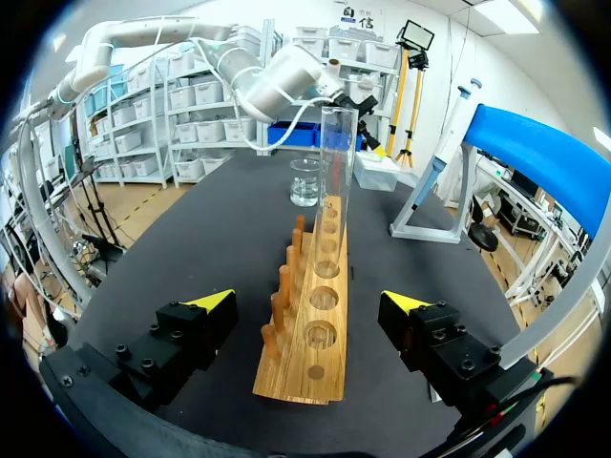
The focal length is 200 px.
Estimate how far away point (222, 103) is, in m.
1.555
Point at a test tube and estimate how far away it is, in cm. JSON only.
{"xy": [338, 129], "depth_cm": 9.7}
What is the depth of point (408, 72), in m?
1.553
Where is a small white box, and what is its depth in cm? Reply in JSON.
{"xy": [211, 131], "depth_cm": 169.4}
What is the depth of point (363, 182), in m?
0.507
